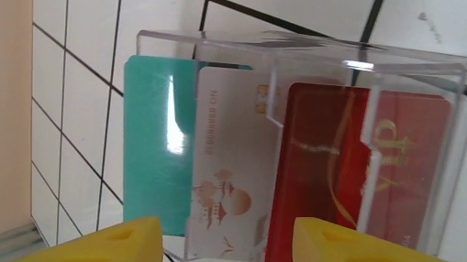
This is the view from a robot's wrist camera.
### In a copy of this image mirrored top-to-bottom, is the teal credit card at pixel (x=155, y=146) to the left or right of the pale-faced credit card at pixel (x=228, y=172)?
left

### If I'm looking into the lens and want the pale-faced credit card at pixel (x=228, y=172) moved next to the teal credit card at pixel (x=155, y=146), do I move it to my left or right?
right

